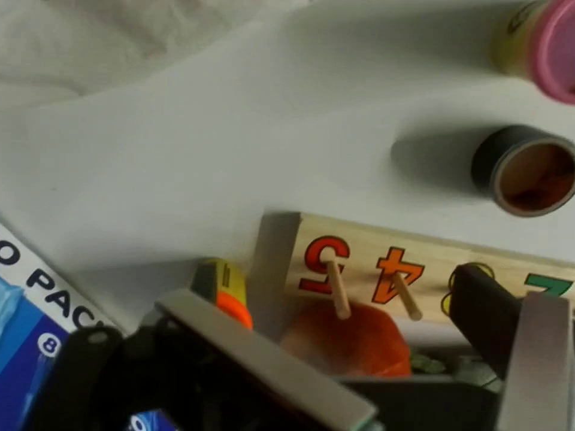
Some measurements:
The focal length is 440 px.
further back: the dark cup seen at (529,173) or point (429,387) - The dark cup seen at (529,173).
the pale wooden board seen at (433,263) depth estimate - 27.1 centimetres.
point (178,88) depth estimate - 23.7 centimetres.
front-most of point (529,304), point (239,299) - Point (529,304).
